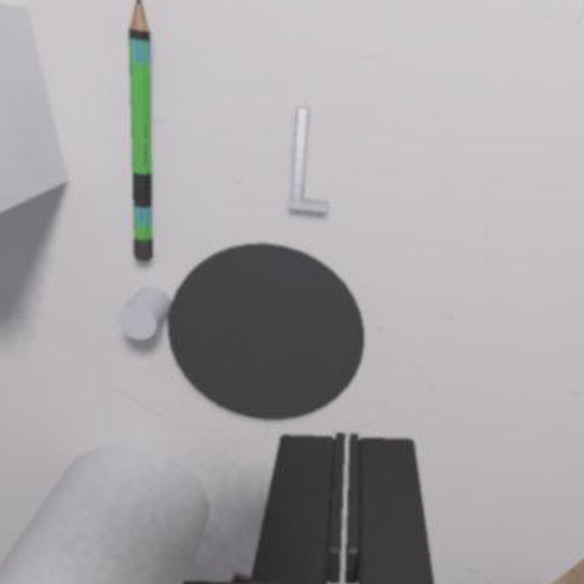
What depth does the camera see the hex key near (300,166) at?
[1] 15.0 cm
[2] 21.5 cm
2
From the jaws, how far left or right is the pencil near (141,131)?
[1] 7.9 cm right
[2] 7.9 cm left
2
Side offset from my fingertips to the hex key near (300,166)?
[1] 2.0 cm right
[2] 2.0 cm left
2
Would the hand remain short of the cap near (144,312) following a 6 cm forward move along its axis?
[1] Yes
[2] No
1
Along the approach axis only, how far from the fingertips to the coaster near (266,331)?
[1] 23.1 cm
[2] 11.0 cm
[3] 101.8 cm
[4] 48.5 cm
2
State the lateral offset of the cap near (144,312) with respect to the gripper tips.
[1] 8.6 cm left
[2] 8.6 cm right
1
